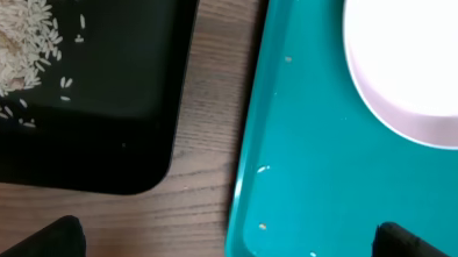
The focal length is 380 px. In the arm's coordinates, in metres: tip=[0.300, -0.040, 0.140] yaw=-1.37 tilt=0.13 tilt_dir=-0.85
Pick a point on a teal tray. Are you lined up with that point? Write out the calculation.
Teal tray: at (336, 178)
Going straight down, the gripper lands at: (202, 66)
Offset right in the picture ≈ 0.095 m
Offset up in the picture ≈ -0.086 m
Picture right, in the arm's axes = (cos(yaw), sin(yaw)) = (cos(-1.37), sin(-1.37)) = (0.199, -0.980)
Picture up, in the arm's axes = (-sin(yaw), cos(yaw)) = (0.980, 0.199)
Move = offset right × picture right + offset up × picture up = 0.095 × (0.199, -0.980) + (-0.086) × (0.980, 0.199) = (-0.065, -0.110) m
New position = tip + move = (0.300, -0.040) + (-0.065, -0.110) = (0.235, -0.150) m
Length of the move = √((-0.065)² + (-0.110)²) = 0.128 m
Lined up (within 0.02 m)? 0.128 ≥ 0.02, so no
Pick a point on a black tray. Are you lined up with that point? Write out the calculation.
Black tray: at (95, 149)
Going straight down, the gripper lands at: (202, 66)
Offset right in the picture ≈ -0.069 m
Offset up in the picture ≈ -0.052 m
Picture right, in the arm's axes = (cos(yaw), sin(yaw)) = (cos(-1.37), sin(-1.37)) = (0.199, -0.980)
Picture up, in the arm's axes = (-sin(yaw), cos(yaw)) = (0.980, 0.199)
Move = offset right × picture right + offset up × picture up = -0.069 × (0.199, -0.980) + (-0.052) × (0.980, 0.199) = (-0.065, 0.057) m
New position = tip + move = (0.300, -0.040) + (-0.065, 0.057) = (0.235, 0.017) m
Length of the move = √((-0.065)² + 0.057²) = 0.086 m
Lined up (within 0.02 m)? 0.086 ≥ 0.02, so no
